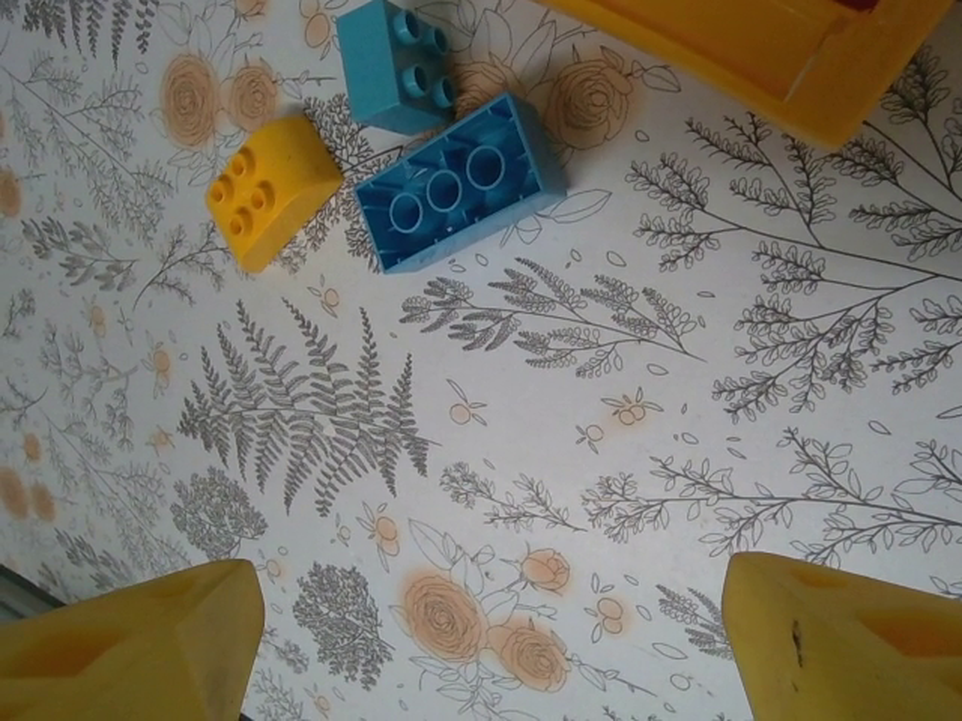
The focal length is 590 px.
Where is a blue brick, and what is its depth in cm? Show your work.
Pixel: (489, 171)
Endpoints: (368, 229), (545, 141)
Size in pixels = √((545 - 368)² + (229 - 141)²) = 198 px
True size ≈ 6.6 cm
Depth = focal length · true size / size in pixels = 590 · 6.6 / 198 = 19.7 cm
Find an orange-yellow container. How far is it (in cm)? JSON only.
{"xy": [809, 63], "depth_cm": 12.0}
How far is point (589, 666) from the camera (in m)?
0.214
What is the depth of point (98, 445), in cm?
35.0
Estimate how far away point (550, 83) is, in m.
0.184
